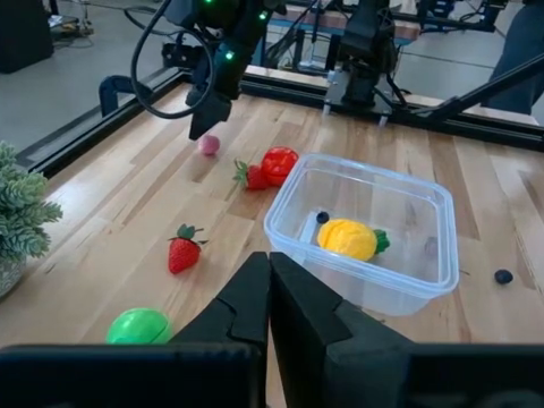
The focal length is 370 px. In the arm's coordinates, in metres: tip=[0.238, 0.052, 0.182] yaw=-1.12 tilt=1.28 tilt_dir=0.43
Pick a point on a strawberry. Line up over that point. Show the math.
Strawberry: at (184, 255)
Going straight down, the gripper lands: below the picture
Offset right in the picture ≈ -0.056 m
Offset up in the picture ≈ 0.187 m
Picture right, in the arm's axes = (cos(yaw), sin(yaw)) = (cos(-1.12), sin(-1.12)) = (0.436, -0.900)
Picture up, in the arm's axes = (-sin(yaw), cos(yaw)) = (0.900, 0.436)
Move = offset right × picture right + offset up × picture up = -0.056 × (0.436, -0.900) + 0.187 × (0.900, 0.436) = (0.144, 0.132) m
Target = tip + move = (0.238, 0.052) + (0.144, 0.132) = (0.382, 0.184) m
Distance to move = √(0.144² + 0.132²) = 0.195 m
Lined up before the move (within 0.02 m)? 0.195 ≥ 0.02, so no
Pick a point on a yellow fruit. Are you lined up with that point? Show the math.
Yellow fruit: at (347, 238)
Going straight down, the gripper lands: below the picture
Offset right in the picture ≈ 0.107 m
Offset up in the picture ≈ 0.204 m
Picture right, in the arm's axes = (cos(yaw), sin(yaw)) = (cos(-1.12), sin(-1.12)) = (0.436, -0.900)
Picture up, in the arm's axes = (-sin(yaw), cos(yaw)) = (0.900, 0.436)
Move = offset right × picture right + offset up × picture up = 0.107 × (0.436, -0.900) + 0.204 × (0.900, 0.436) = (0.230, -0.007) m
Target = tip + move = (0.238, 0.052) + (0.230, -0.007) = (0.468, 0.045) m
Distance to move = √(0.230² + (-0.007)²) = 0.230 m
Lined up (within 0.02 m)? 0.230 ≥ 0.02, so no
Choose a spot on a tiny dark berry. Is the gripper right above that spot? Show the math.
Tiny dark berry: at (503, 277)
Going straight down, the gripper lands: below the picture
Offset right in the picture ≈ 0.279 m
Offset up in the picture ≈ 0.188 m
Picture right, in the arm's axes = (cos(yaw), sin(yaw)) = (cos(-1.12), sin(-1.12)) = (0.436, -0.900)
Picture up, in the arm's axes = (-sin(yaw), cos(yaw)) = (0.900, 0.436)
Move = offset right × picture right + offset up × picture up = 0.279 × (0.436, -0.900) + 0.188 × (0.900, 0.436) = (0.291, -0.169) m
Target = tip + move = (0.238, 0.052) + (0.291, -0.169) = (0.529, -0.117) m
Distance to move = √(0.291² + (-0.169)²) = 0.337 m
Lined up (within 0.02 m)? 0.337 ≥ 0.02, so no
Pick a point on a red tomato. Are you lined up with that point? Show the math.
Red tomato: at (281, 158)
Going straight down, the gripper lands: below the picture
Offset right in the picture ≈ 0.052 m
Offset up in the picture ≈ 0.353 m
Picture right, in the arm's axes = (cos(yaw), sin(yaw)) = (cos(-1.12), sin(-1.12)) = (0.436, -0.900)
Picture up, in the arm's axes = (-sin(yaw), cos(yaw)) = (0.900, 0.436)
Move = offset right × picture right + offset up × picture up = 0.052 × (0.436, -0.900) + 0.353 × (0.900, 0.436) = (0.340, 0.107) m
Target = tip + move = (0.238, 0.052) + (0.340, 0.107) = (0.578, 0.159) m
Distance to move = √(0.340² + 0.107²) = 0.356 m
Lined up (within 0.02 m)? 0.356 ≥ 0.02, so no
